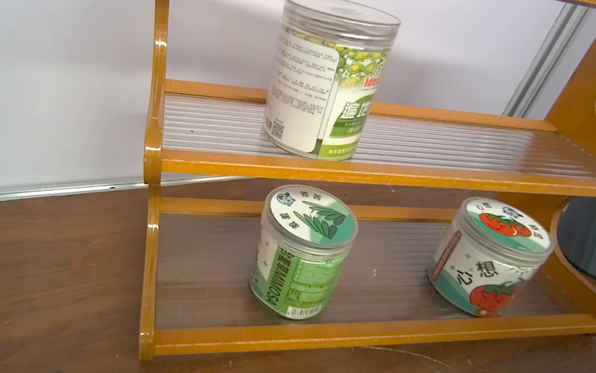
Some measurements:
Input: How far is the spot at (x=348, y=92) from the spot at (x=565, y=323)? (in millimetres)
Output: 352 millimetres.
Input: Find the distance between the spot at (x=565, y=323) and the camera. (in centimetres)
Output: 44 centimetres.
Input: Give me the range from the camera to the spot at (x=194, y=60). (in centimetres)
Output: 44 centimetres.
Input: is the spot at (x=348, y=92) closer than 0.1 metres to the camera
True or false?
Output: False.
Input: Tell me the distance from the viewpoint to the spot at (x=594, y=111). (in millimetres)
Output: 451 millimetres.
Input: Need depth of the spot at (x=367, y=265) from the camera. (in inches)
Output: 17 inches.
